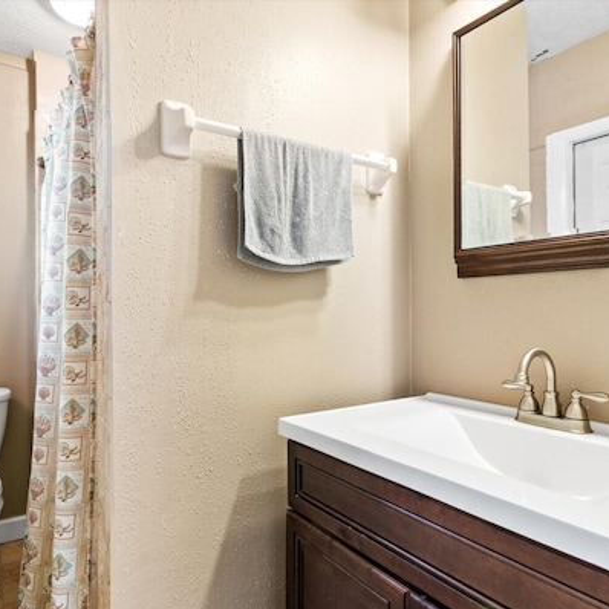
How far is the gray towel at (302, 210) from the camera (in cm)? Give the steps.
Edge pixels: (294, 140), (294, 272)
True size ≈ 33.4 cm
Size in pixels = 272 − 140 = 132 px
Focal length ≈ 450 px
Depth = focal length × true size ÷ size in pixels = 450 × 33.4 ÷ 132 = 113.9 cm
